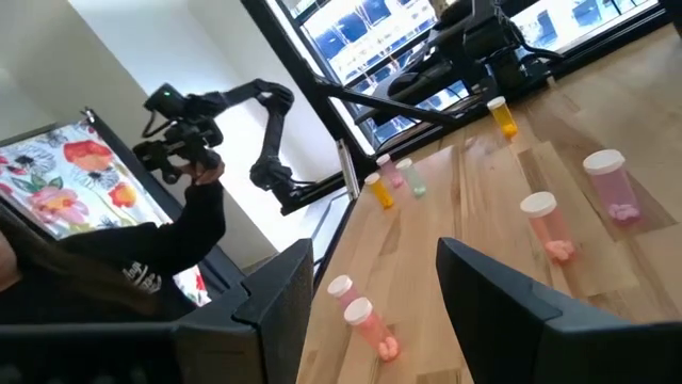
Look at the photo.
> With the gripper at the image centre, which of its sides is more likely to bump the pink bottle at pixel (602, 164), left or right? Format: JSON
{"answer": "right"}
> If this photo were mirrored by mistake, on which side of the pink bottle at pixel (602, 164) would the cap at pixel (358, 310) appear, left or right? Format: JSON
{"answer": "right"}
